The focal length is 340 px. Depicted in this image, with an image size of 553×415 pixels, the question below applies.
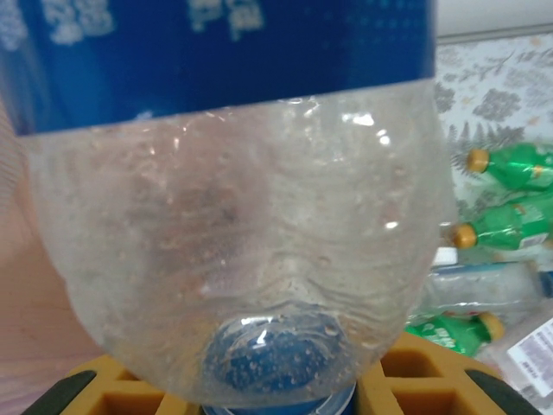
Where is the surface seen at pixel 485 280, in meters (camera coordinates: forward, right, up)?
(0.395, 0.249, -0.085)

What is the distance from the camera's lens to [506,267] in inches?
15.54

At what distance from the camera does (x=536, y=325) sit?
1.222 feet

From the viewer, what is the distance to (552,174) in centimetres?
41.3

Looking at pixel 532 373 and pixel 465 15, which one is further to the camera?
pixel 465 15

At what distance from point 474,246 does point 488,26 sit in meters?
0.42

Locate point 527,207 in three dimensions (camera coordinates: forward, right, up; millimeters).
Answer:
(396, 300, 1)

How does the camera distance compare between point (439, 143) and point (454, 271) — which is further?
point (439, 143)

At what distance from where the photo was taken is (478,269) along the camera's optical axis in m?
0.40

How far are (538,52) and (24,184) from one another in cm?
72.5

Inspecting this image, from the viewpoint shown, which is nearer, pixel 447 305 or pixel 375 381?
pixel 375 381

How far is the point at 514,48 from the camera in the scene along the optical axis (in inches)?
21.42

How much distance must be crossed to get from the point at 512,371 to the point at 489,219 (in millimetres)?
168

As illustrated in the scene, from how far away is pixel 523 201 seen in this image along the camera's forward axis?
40.5cm

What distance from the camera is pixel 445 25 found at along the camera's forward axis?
58.2 cm

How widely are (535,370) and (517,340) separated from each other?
0.101 ft

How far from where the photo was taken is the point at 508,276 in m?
0.39
